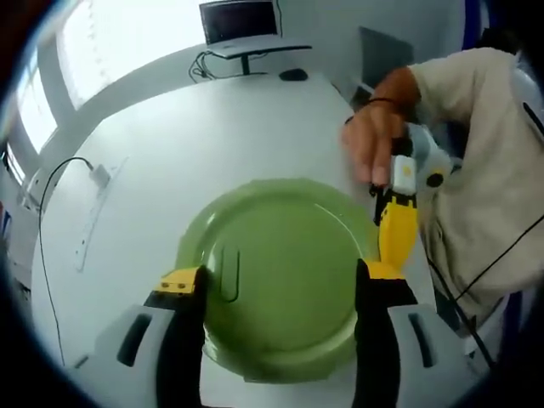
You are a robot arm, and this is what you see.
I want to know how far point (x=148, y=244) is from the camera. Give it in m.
0.199 meters.
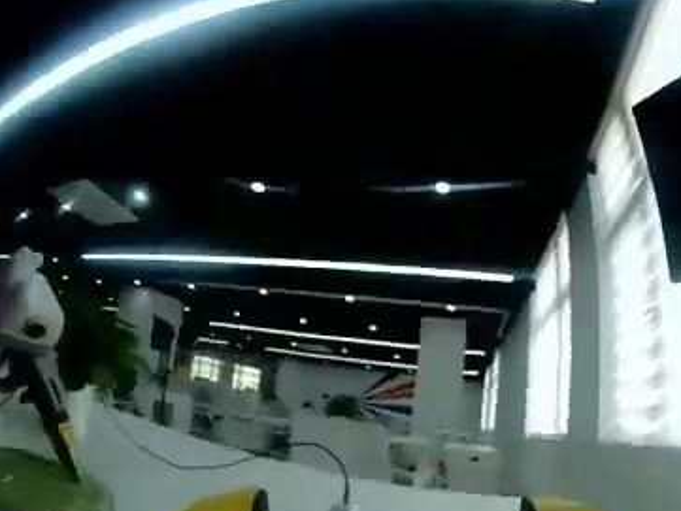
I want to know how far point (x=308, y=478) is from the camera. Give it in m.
0.939 meters.
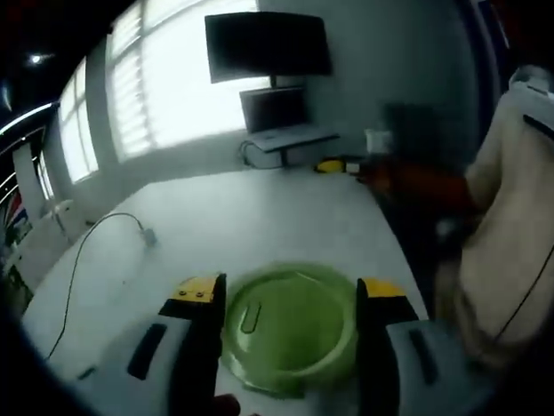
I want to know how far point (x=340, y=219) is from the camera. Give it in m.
0.430 meters.
